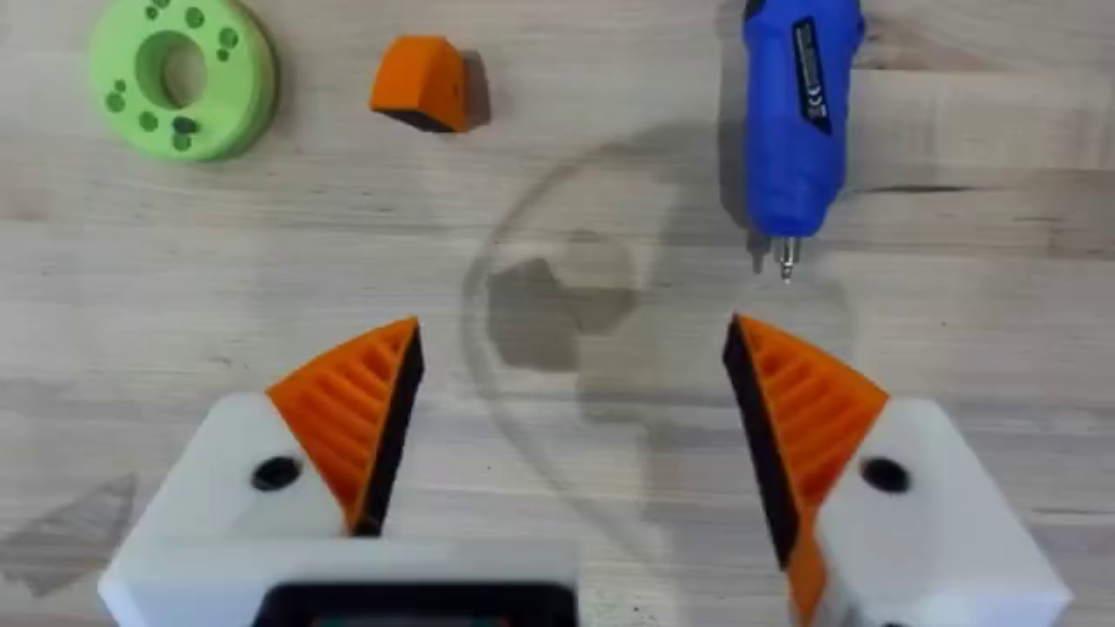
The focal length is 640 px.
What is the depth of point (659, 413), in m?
0.35
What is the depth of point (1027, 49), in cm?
31.7
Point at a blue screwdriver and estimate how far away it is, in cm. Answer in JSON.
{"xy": [800, 105], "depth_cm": 28.3}
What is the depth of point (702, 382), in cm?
35.1
